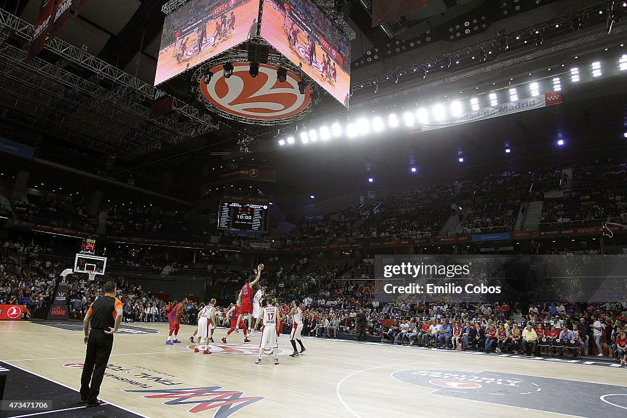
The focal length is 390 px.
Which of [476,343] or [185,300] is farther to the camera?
[476,343]

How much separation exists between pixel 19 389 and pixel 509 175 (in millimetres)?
29489

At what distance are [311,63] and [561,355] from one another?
13.3 metres

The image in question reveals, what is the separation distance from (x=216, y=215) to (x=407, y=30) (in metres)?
26.4

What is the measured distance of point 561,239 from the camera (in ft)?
74.9

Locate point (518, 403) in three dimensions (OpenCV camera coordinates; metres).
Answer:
(3.01, 2.86, 5.76)

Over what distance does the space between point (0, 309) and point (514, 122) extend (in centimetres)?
2659

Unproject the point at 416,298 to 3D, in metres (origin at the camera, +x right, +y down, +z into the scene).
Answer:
(5.36, 4.70, 20.48)

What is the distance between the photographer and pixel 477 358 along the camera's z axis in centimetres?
1220

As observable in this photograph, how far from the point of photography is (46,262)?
1093 inches

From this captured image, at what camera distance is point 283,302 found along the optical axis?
25.9m

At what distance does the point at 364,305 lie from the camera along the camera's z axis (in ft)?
71.1

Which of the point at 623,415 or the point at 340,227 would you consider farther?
the point at 340,227

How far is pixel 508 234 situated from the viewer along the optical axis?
74.1ft

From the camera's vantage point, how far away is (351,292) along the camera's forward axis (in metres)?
24.6

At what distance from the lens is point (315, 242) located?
30984 millimetres

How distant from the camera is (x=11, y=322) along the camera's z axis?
15797 mm

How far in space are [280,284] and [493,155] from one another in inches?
711

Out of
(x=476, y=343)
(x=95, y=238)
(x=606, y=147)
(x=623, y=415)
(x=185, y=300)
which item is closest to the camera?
(x=623, y=415)

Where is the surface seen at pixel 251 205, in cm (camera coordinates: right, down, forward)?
(-481, -29, 3061)

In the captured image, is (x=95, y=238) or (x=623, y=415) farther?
(x=95, y=238)

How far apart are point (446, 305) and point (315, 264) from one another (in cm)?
1495

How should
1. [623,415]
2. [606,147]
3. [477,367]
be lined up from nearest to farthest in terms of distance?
[623,415] < [477,367] < [606,147]
